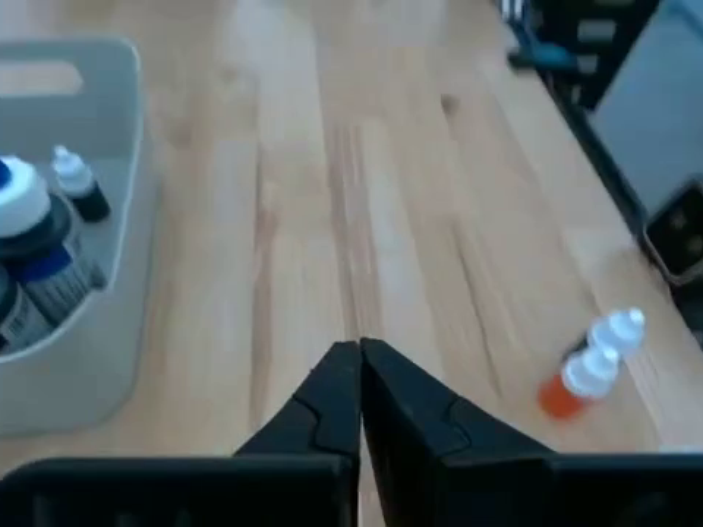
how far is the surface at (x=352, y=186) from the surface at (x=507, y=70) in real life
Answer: approximately 202 mm
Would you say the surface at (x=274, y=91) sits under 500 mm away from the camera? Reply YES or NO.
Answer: YES
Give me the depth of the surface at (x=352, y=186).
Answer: approximately 307 mm
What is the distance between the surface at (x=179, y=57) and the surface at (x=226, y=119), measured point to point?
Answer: approximately 97 mm
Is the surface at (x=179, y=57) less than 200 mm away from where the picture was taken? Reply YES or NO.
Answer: NO
